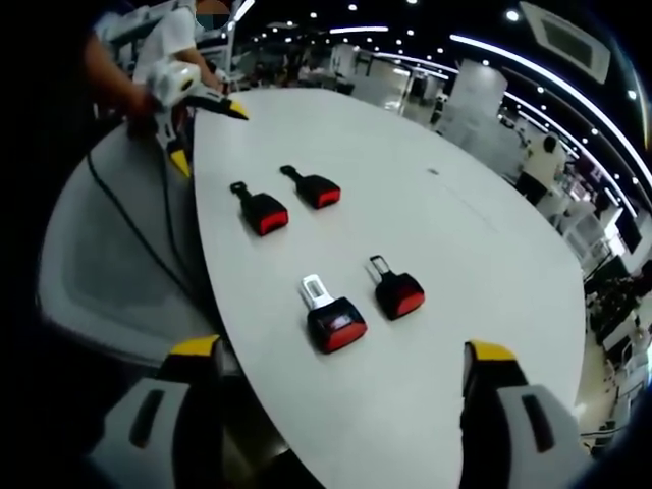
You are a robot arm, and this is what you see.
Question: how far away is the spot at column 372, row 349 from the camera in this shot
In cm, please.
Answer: About 20.9 cm.

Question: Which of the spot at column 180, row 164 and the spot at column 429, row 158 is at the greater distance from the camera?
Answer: That's the spot at column 429, row 158.

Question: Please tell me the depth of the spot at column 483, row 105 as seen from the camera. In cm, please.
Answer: I'd estimate 241.6 cm.

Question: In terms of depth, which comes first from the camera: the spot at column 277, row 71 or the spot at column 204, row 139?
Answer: It looks like the spot at column 204, row 139 is nearer.

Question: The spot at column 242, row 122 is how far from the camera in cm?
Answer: I'd estimate 63.5 cm.

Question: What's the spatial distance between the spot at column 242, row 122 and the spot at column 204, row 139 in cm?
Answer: Around 18.1 cm.

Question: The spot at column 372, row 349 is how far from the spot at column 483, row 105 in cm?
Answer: About 428.8 cm.

